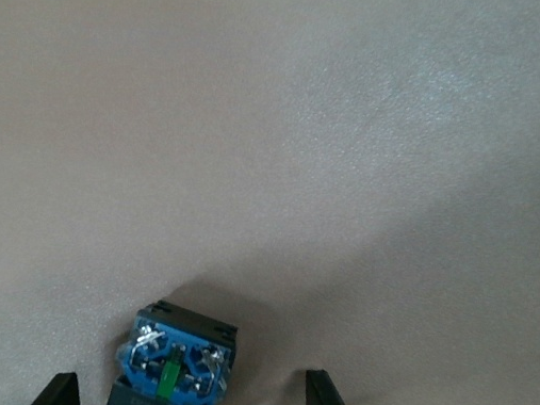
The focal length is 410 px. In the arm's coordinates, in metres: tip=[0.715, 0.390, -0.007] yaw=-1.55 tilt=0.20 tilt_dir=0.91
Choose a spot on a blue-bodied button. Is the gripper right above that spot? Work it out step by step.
Blue-bodied button: at (179, 361)
Spot straight below the gripper: (192, 381)
Error right in the picture ~ 0.003 m
Error up in the picture ~ 0.018 m
Picture right, in the arm's axes = (cos(yaw), sin(yaw)) = (cos(-1.55), sin(-1.55)) = (0.021, -1.000)
Picture up, in the arm's axes = (-sin(yaw), cos(yaw)) = (1.000, 0.021)
Move = error right * picture right + error up * picture up = 0.003 * (0.021, -1.000) + 0.018 * (1.000, 0.021) = (0.018, -0.003) m
Goal = tip + move = (0.715, 0.390) + (0.018, -0.003) = (0.733, 0.387) m
Distance to move = sqrt(0.018**2 + (-0.003)**2) = 0.018 m
Lined up (within 0.02 m)? 0.018 < 0.02, so yes
